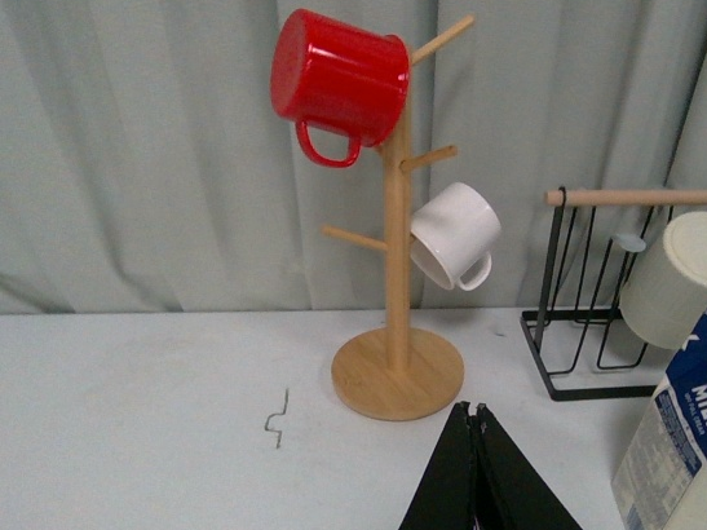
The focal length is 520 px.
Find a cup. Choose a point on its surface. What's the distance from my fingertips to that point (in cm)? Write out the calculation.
Where the fingertips would meet: at (459, 407), depth ≈ 10.2 cm
Cup: at (455, 229), depth ≈ 42.3 cm
Ahead = object depth − fingertip depth = 42.3 − 10.2 = 32.1 cm
Right of the fingertips ≈ 2.5 cm
Down from the fingertips ≈ -7.8 cm
Straight-line distance = √(ahead² + right² + down²) = √(32.1² + 2.5² + (-7.8)²) = 33.1 cm
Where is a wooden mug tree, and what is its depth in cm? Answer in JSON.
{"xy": [397, 371], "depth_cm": 48.5}
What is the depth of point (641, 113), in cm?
45.9
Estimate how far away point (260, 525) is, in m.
0.369
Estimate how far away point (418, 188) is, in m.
0.489
